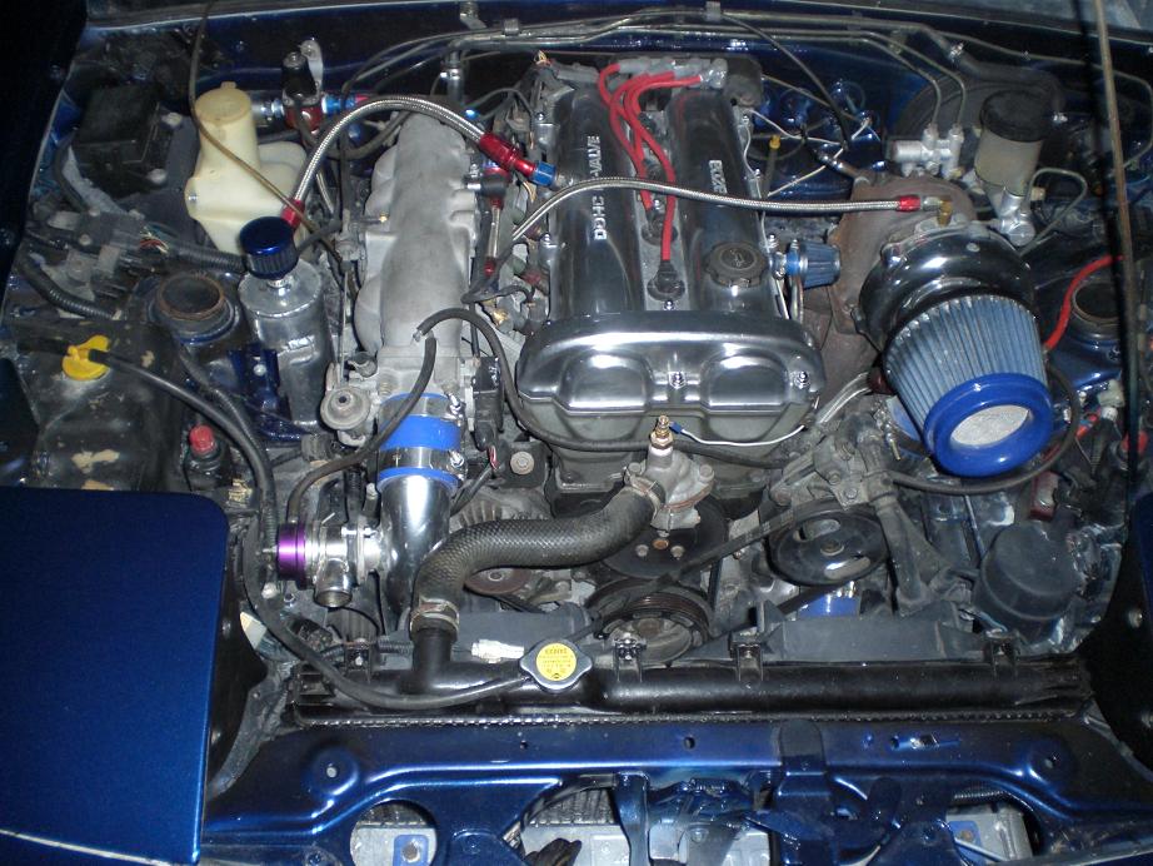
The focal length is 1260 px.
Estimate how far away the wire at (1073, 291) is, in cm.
141.5
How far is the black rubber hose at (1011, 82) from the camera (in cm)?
145.3
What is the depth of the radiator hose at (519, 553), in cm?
117.2
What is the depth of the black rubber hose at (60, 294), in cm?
138.1
